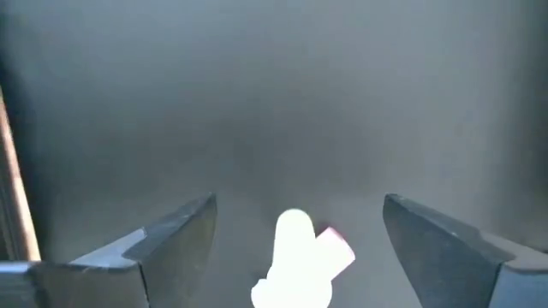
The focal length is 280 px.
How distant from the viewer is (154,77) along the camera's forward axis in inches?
6.51

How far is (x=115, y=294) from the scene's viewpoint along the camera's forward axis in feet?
0.166

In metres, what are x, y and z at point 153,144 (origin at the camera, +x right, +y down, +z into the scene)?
(-0.077, -0.008, 0.173)

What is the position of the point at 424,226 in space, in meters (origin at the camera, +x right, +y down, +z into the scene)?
(0.043, 0.020, 0.081)

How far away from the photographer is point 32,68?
0.161 m

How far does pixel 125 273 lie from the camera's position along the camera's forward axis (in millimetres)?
53

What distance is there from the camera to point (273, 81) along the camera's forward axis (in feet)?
0.555

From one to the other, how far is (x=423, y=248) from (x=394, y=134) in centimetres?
11.0

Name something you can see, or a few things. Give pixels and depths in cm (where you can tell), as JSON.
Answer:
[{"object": "pink bottle", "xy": [336, 248], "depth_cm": 18.5}, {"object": "pale bottle", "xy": [294, 257]}]

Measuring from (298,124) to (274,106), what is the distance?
0.062 feet

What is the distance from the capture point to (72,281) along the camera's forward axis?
4.1 centimetres

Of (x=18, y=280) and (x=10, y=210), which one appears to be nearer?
(x=18, y=280)

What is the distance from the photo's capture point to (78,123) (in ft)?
0.552

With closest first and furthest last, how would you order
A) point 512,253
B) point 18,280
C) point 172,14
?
point 18,280
point 512,253
point 172,14

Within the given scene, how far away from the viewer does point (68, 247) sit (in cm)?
18.5

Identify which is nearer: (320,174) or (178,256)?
(178,256)

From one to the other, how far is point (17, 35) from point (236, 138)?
0.137 m

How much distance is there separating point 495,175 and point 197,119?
0.653 feet
